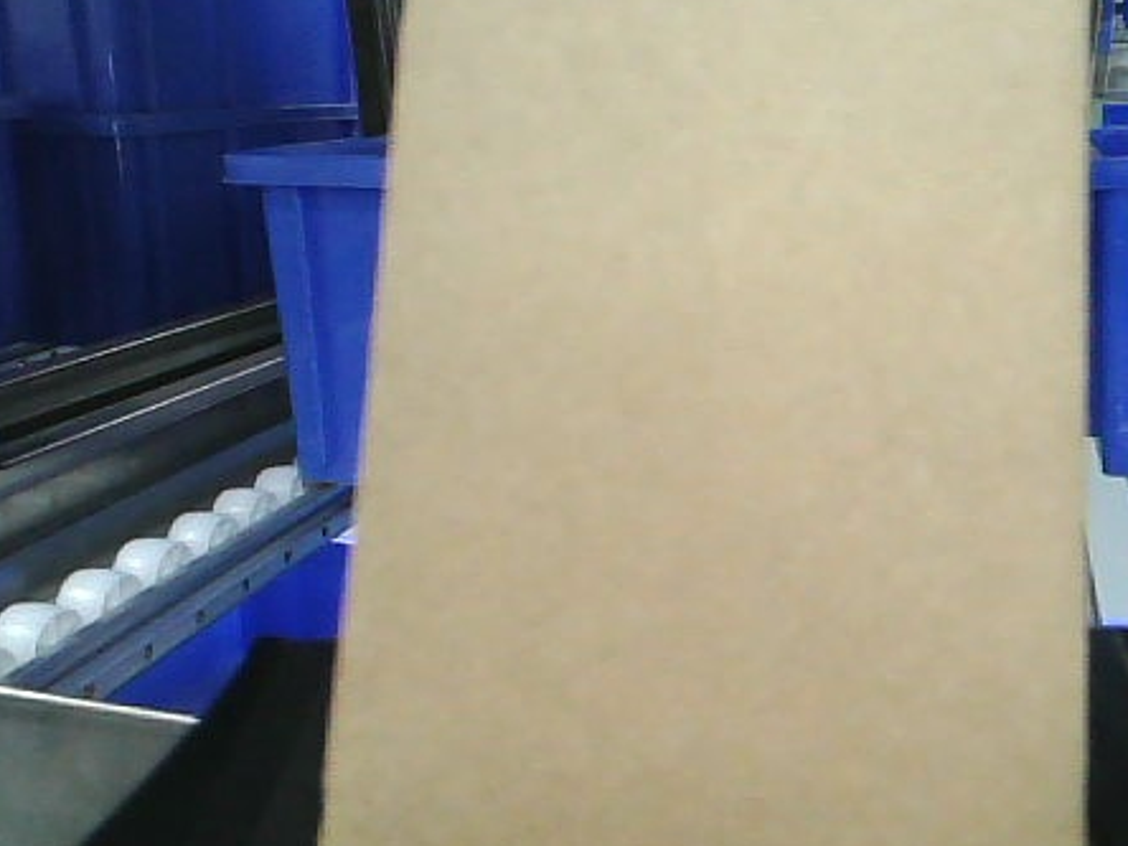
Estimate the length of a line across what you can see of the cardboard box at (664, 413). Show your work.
Real size: about 4.7 cm
Endpoints: (369, 413), (1082, 415)
Size in the image = sqrt((1082 - 369)^2 + (415 - 413)^2) = 713 px
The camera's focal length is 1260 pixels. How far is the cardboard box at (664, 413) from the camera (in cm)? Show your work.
Depth = focal length * real size / size in the image = 1260 * 4.7 / 713 = 8.3 cm
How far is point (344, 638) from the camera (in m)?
0.08
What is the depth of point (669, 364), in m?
0.08
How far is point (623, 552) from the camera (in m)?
0.08
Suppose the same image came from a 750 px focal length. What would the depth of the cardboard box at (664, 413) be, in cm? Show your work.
Depth = focal length * real size / size in the image = 750 * 4.7 / 713 = 4.9 cm
